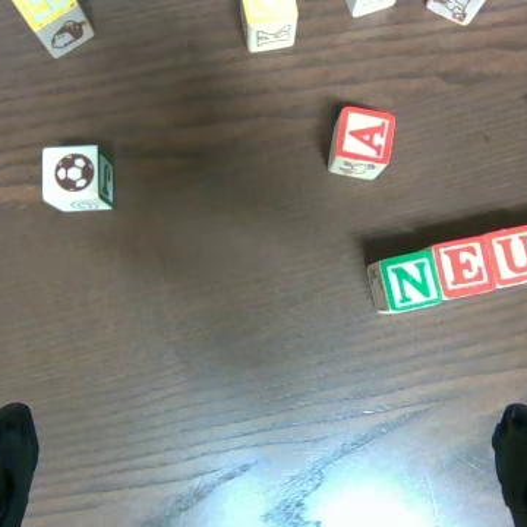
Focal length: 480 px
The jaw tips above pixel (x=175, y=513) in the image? Yes
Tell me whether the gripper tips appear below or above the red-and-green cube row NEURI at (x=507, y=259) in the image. Below
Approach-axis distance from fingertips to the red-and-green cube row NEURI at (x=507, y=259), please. 16.2 centimetres
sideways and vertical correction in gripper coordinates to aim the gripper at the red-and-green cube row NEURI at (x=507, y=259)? Right 13.4 centimetres, down 3.8 centimetres
